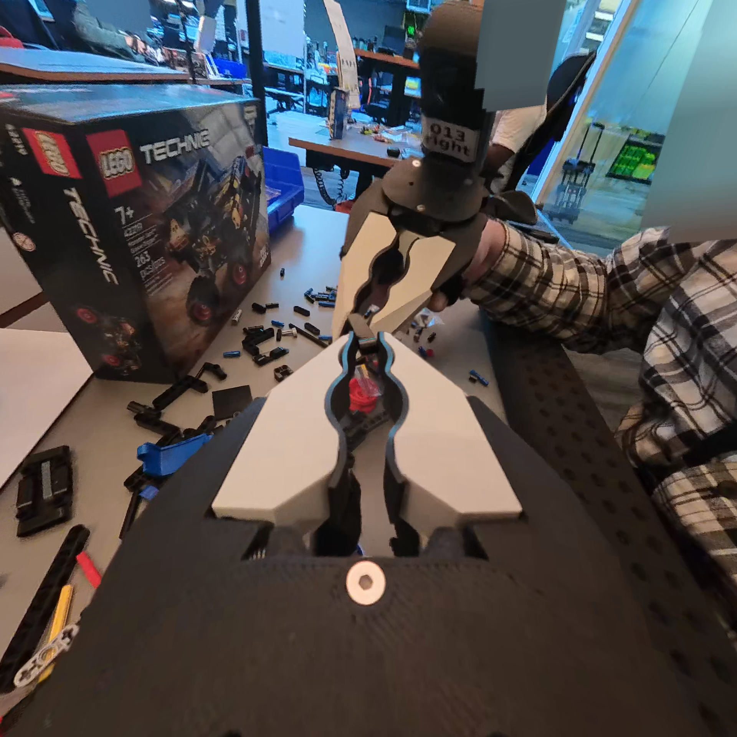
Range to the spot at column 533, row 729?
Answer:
I'd estimate 36 mm.
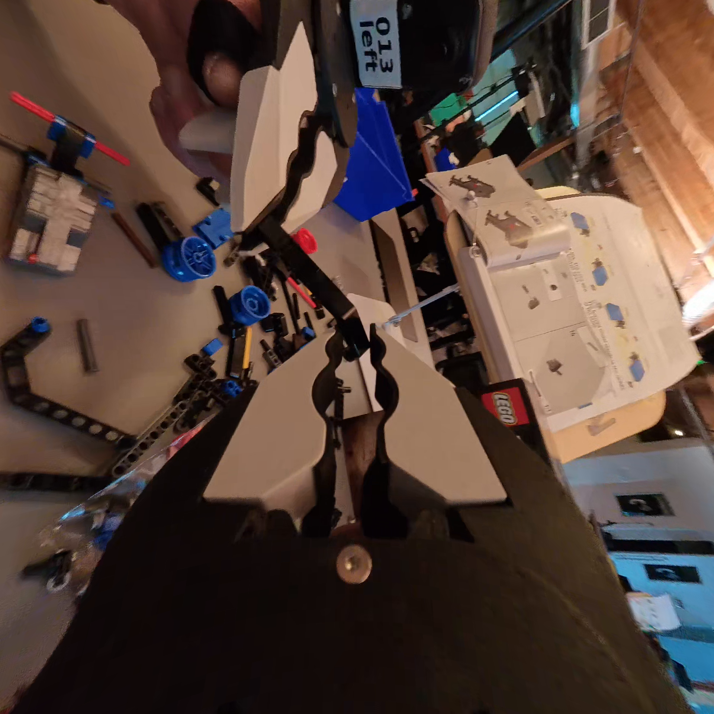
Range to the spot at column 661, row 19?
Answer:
I'd estimate 3685 mm.
